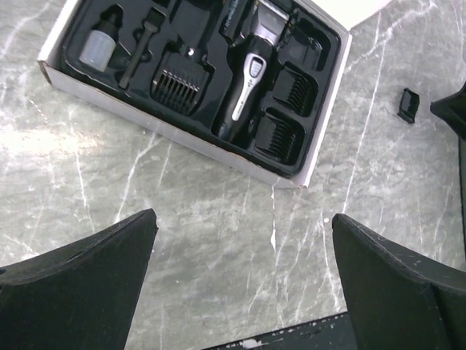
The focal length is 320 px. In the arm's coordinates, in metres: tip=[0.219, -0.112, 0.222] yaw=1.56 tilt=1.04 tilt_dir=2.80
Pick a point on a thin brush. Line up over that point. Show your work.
Thin brush: at (140, 46)
Going straight down, the gripper lands at: (156, 210)
Error right in the picture ~ -0.030 m
Error up in the picture ~ 0.150 m
Picture right, in the arm's axes = (cos(yaw), sin(yaw)) = (cos(1.56), sin(1.56)) = (0.011, 1.000)
Picture up, in the arm's axes = (-sin(yaw), cos(yaw)) = (-1.000, 0.011)
Move = error right * picture right + error up * picture up = -0.030 * (0.011, 1.000) + 0.150 * (-1.000, 0.011) = (-0.150, -0.028) m
Target = tip + move = (0.219, -0.112) + (-0.150, -0.028) = (0.069, -0.140) m
Distance to move = sqrt((-0.150)**2 + (-0.028)**2) = 0.153 m
Lined up before moving (within 0.02 m)? 0.153 >= 0.02, so no
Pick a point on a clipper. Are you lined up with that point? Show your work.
Clipper: at (245, 91)
Going straight down, the gripper lands at: (156, 210)
Error right in the picture ~ 0.078 m
Error up in the picture ~ 0.128 m
Picture right, in the arm's axes = (cos(yaw), sin(yaw)) = (cos(1.56), sin(1.56)) = (0.011, 1.000)
Picture up, in the arm's axes = (-sin(yaw), cos(yaw)) = (-1.000, 0.011)
Move = error right * picture right + error up * picture up = 0.078 * (0.011, 1.000) + 0.128 * (-1.000, 0.011) = (-0.127, 0.079) m
Target = tip + move = (0.219, -0.112) + (-0.127, 0.079) = (0.092, -0.033) m
Distance to move = sqrt((-0.127)**2 + 0.079**2) = 0.150 m
Lined up (within 0.02 m)? 0.150 >= 0.02, so no
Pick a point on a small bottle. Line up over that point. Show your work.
Small bottle: at (100, 46)
Going straight down, the gripper lands at: (156, 210)
Error right in the picture ~ -0.063 m
Error up in the picture ~ 0.141 m
Picture right, in the arm's axes = (cos(yaw), sin(yaw)) = (cos(1.56), sin(1.56)) = (0.011, 1.000)
Picture up, in the arm's axes = (-sin(yaw), cos(yaw)) = (-1.000, 0.011)
Move = error right * picture right + error up * picture up = -0.063 * (0.011, 1.000) + 0.141 * (-1.000, 0.011) = (-0.142, -0.061) m
Target = tip + move = (0.219, -0.112) + (-0.142, -0.061) = (0.077, -0.173) m
Distance to move = sqrt((-0.142)**2 + (-0.061)**2) = 0.155 m
Lined up before moving (within 0.02 m)? 0.155 >= 0.02, so no
